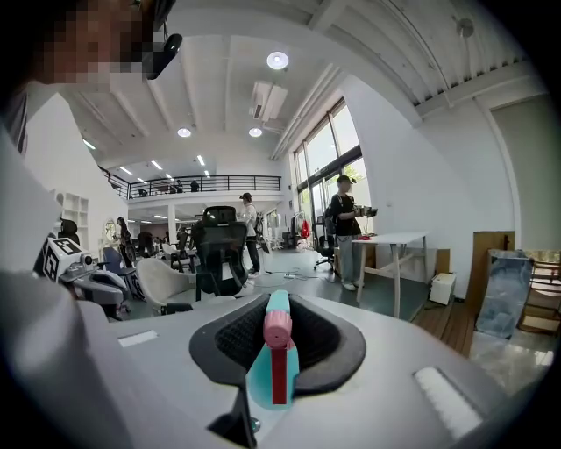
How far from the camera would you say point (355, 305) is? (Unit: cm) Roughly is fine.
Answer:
about 128 centimetres
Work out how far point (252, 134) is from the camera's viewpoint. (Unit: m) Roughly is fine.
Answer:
about 4.70 metres
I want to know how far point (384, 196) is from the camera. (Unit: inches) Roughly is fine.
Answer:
about 80 inches
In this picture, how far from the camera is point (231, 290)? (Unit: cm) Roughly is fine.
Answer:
about 119 centimetres
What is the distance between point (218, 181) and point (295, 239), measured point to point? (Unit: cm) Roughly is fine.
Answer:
about 442 centimetres
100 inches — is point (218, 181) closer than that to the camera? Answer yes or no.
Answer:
no
